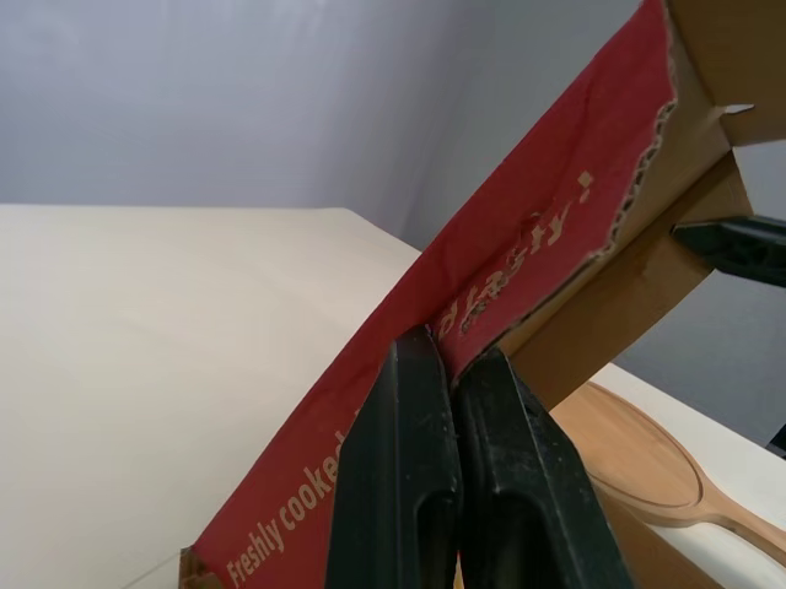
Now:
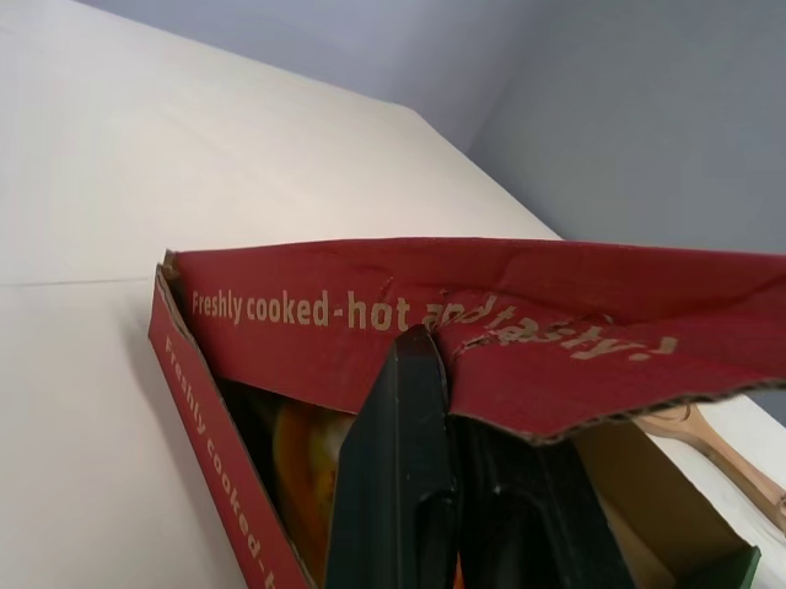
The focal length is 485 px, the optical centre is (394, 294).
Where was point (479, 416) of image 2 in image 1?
on the gripper
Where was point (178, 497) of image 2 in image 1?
out of view
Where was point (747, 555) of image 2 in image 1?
out of view
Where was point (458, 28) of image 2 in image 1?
[372, 126]
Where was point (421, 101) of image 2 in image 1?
[351, 199]
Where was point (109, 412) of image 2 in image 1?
out of view
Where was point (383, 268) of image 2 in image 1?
moved
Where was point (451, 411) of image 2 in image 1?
on the gripper
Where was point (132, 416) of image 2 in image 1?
out of view
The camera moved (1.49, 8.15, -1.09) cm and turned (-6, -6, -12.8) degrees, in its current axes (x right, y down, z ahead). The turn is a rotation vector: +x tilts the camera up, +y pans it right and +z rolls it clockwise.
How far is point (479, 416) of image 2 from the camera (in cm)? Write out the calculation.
In image 1: it moves with the camera, so can't triangulate
Depth by eye ~ 6.3 cm
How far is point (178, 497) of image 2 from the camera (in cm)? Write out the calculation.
In image 1: out of view, so can't triangulate
Depth by eye ~ 16.5 cm
